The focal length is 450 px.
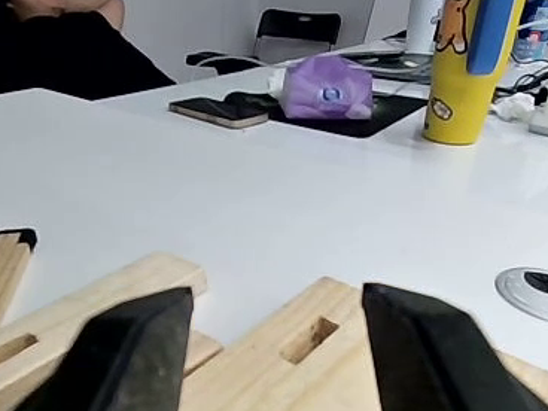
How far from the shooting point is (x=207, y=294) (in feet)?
0.875

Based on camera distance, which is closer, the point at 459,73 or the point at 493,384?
the point at 493,384

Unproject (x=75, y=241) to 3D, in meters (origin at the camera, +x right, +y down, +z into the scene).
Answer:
(-0.141, 0.026, 0.318)

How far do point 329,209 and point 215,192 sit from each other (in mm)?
104

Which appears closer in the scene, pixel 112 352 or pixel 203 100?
pixel 112 352

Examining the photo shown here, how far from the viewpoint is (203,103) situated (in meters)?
0.692

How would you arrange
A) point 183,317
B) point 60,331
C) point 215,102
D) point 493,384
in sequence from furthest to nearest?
point 215,102
point 60,331
point 183,317
point 493,384

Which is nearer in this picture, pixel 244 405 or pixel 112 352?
pixel 112 352

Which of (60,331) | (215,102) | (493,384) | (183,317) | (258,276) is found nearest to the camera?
(493,384)

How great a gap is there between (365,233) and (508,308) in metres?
0.116

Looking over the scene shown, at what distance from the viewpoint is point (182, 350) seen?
0.090 m

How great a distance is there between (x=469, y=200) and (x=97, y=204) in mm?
325

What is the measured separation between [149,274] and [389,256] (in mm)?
166

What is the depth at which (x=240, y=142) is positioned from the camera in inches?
21.99

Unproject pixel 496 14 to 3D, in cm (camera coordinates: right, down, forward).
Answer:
(21.3, -18.0, 47.9)

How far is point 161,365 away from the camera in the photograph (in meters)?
0.077

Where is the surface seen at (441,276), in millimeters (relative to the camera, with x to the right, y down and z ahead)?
(111, 47, 298)

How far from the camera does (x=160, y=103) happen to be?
0.719 m

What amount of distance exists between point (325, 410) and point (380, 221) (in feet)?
0.748

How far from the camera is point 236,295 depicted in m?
0.266

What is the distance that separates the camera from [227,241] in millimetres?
328

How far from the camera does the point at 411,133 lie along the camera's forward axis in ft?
2.040

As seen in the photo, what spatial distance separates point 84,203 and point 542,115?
577 mm
